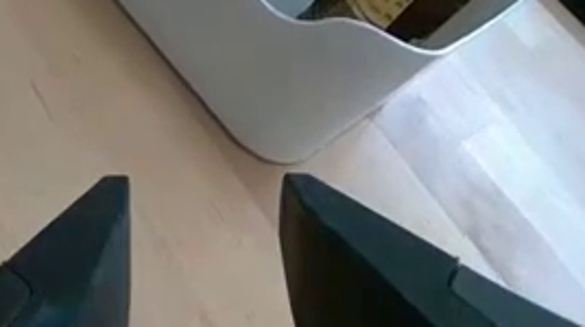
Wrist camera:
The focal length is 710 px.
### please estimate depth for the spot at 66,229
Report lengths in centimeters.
Approx. 8.1 centimeters.

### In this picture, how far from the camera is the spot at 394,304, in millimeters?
Approx. 79 millimeters.

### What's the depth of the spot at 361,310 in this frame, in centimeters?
Approx. 8.9 centimeters.

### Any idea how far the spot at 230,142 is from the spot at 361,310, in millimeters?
Approx. 201 millimeters.

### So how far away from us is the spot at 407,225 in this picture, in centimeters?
Approx. 31.8 centimeters.

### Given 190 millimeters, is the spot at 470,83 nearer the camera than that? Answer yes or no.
No.

